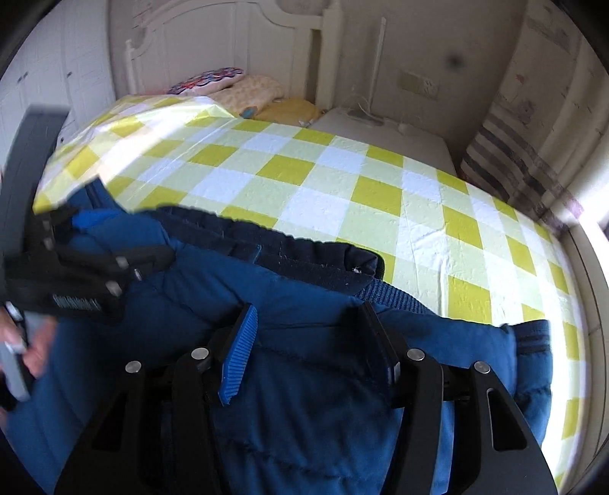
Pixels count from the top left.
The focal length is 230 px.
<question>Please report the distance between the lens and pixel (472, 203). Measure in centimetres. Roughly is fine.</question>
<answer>28</answer>
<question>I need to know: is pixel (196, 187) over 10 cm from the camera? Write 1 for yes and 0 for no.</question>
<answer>1</answer>
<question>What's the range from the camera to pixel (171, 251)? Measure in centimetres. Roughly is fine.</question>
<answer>15</answer>
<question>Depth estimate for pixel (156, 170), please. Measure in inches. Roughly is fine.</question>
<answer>11</answer>
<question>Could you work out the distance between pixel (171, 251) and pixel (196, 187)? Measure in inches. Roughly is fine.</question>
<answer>5</answer>
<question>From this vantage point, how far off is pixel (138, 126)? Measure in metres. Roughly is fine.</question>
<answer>0.30</answer>
